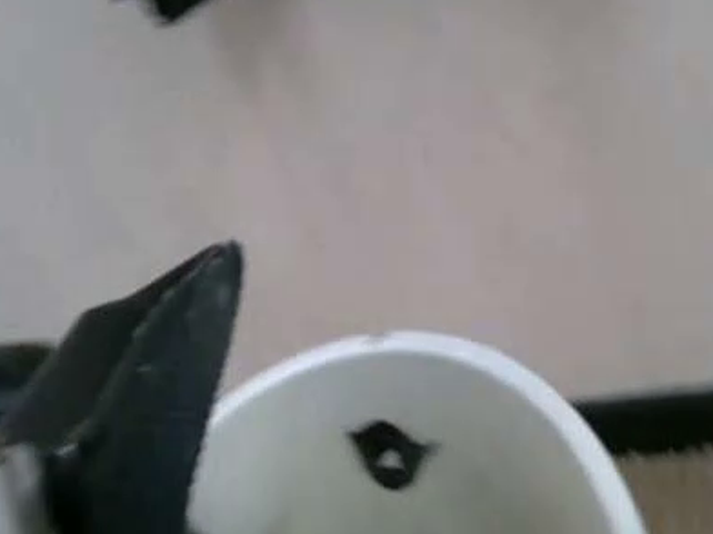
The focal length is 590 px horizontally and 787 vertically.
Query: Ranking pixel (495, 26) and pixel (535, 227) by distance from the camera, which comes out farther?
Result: Pixel (535, 227), it's more distant.
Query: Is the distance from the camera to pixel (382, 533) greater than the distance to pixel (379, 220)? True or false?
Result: False
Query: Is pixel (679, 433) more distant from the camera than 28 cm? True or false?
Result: True
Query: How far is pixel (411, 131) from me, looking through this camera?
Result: The camera is 43.6 cm from pixel (411, 131).
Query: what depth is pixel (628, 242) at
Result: 42.8 cm.
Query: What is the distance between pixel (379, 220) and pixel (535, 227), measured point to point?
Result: Close to 12.4 cm.
